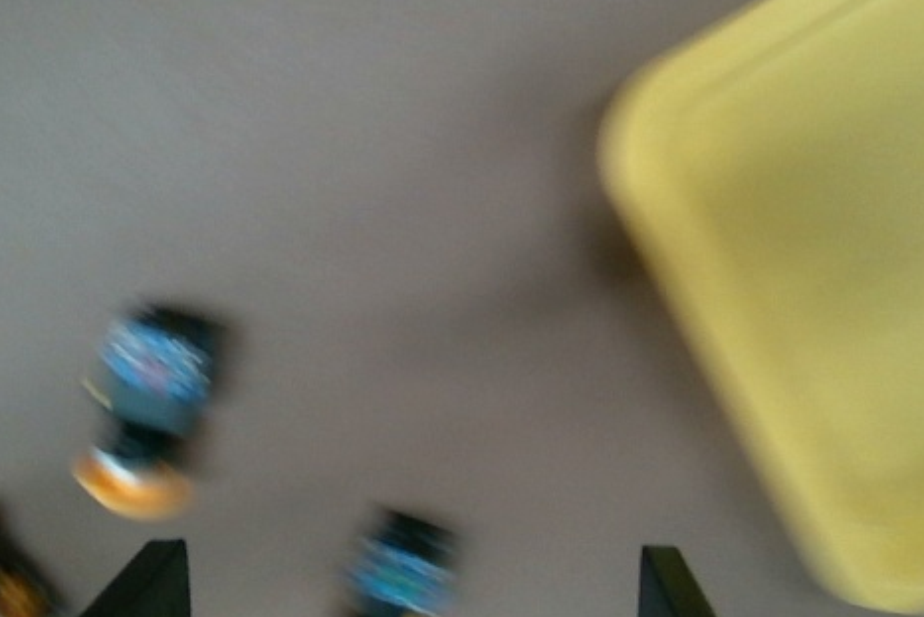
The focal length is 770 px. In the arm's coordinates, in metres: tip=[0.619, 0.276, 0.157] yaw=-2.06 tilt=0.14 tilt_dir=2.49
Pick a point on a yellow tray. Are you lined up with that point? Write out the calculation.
Yellow tray: at (905, 260)
Going straight down, the gripper lands at: (451, 331)
Gap right in the picture ≈ 0.185 m
Gap up in the picture ≈ 0.029 m
Picture right, in the arm's axes = (cos(yaw), sin(yaw)) = (cos(-2.06), sin(-2.06)) = (-0.470, -0.883)
Picture up, in the arm's axes = (-sin(yaw), cos(yaw)) = (0.883, -0.470)
Move = gap right * picture right + gap up * picture up = 0.185 * (-0.470, -0.883) + 0.029 * (0.883, -0.470) = (-0.061, -0.177) m
Goal = tip + move = (0.619, 0.276) + (-0.061, -0.177) = (0.558, 0.099) m
Distance to move = sqrt((-0.061)^2 + (-0.177)^2) = 0.187 m
Lined up (within 0.02 m)? 0.187 >= 0.02, so no
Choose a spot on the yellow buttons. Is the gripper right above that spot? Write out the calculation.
Yellow buttons: at (151, 399)
Going straight down, the gripper lands at: (451, 331)
Gap right in the picture ≈ -0.124 m
Gap up in the picture ≈ -0.025 m
Picture right, in the arm's axes = (cos(yaw), sin(yaw)) = (cos(-2.06), sin(-2.06)) = (-0.470, -0.883)
Picture up, in the arm's axes = (-sin(yaw), cos(yaw)) = (0.883, -0.470)
Move = gap right * picture right + gap up * picture up = -0.124 * (-0.470, -0.883) + (-0.025) * (0.883, -0.470) = (0.036, 0.121) m
Goal = tip + move = (0.619, 0.276) + (0.036, 0.121) = (0.655, 0.397) m
Distance to move = sqrt(0.036^2 + 0.121^2) = 0.126 m
Lined up (within 0.02 m)? 0.126 >= 0.02, so no
